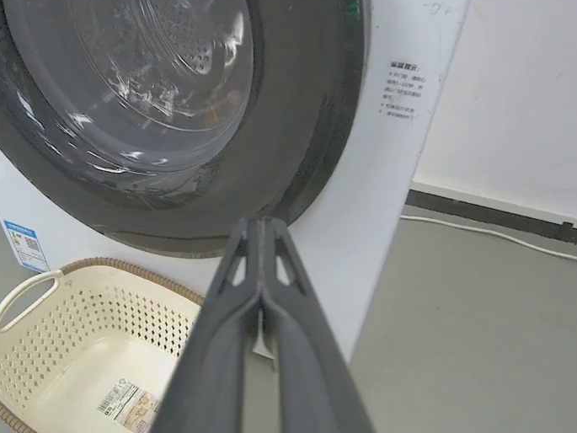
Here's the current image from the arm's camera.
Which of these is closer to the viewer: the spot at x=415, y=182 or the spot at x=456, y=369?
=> The spot at x=456, y=369
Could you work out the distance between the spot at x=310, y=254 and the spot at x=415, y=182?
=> Around 59.3 cm
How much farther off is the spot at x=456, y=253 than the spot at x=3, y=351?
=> Around 41.8 cm
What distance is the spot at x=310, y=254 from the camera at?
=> Around 48.0 cm
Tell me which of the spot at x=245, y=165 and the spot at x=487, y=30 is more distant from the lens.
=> The spot at x=487, y=30
